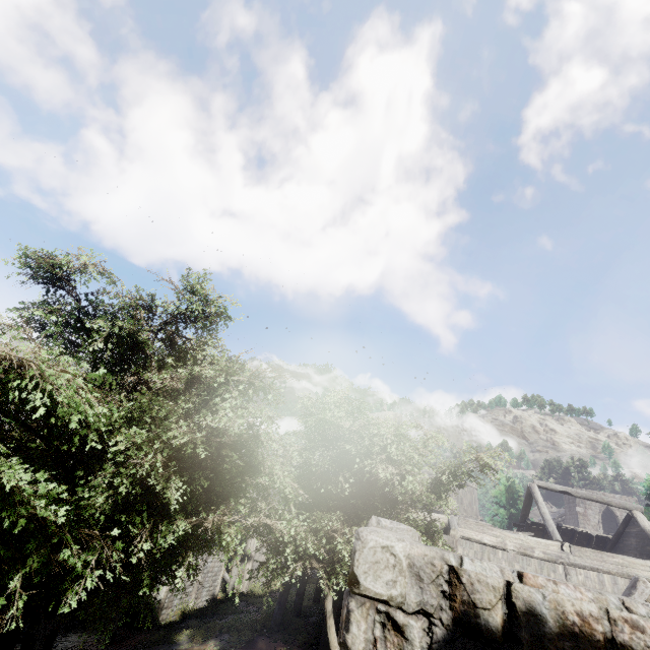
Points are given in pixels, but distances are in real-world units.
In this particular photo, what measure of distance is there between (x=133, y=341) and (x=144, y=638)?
16.3m

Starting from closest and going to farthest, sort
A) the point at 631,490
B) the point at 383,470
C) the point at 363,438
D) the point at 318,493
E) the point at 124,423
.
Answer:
the point at 124,423, the point at 383,470, the point at 363,438, the point at 318,493, the point at 631,490

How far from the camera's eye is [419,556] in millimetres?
2623

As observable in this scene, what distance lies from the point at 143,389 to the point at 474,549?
56.5ft

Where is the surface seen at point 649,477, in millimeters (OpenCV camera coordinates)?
(23058, 10861, 23094)

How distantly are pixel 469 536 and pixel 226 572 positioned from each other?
19130 millimetres

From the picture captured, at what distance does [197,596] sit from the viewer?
1869 centimetres

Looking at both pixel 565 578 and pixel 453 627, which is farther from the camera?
pixel 565 578

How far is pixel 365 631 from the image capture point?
248 centimetres

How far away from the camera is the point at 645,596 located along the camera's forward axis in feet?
19.1

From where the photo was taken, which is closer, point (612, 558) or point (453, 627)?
point (453, 627)

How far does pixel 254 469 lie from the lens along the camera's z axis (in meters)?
6.32

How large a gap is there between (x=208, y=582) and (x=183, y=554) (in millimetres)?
18145

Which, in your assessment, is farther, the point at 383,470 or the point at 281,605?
the point at 281,605

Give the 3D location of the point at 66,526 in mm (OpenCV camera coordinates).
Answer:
(-3228, 2518, 4059)

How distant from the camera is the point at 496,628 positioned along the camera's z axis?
2.30m

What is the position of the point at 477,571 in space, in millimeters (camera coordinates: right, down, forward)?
(1168, 1883, 2484)

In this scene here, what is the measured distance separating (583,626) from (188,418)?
5.07 meters

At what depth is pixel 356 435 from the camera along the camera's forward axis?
32.7 feet

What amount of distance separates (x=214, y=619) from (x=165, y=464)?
15786 mm

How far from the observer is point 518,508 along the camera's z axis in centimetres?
2931

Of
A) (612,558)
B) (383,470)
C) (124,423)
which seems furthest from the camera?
(612,558)

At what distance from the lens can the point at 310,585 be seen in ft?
83.1
